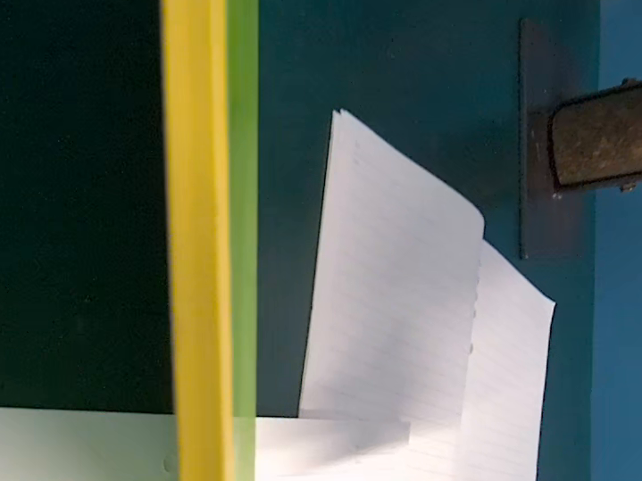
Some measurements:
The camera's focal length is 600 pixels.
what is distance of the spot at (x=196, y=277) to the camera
5 cm.
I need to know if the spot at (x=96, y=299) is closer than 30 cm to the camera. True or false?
True.
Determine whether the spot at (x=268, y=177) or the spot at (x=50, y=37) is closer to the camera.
The spot at (x=50, y=37).
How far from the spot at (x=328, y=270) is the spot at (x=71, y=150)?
12 cm.
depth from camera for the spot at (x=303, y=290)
24 cm.
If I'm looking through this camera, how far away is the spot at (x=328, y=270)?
25 cm.
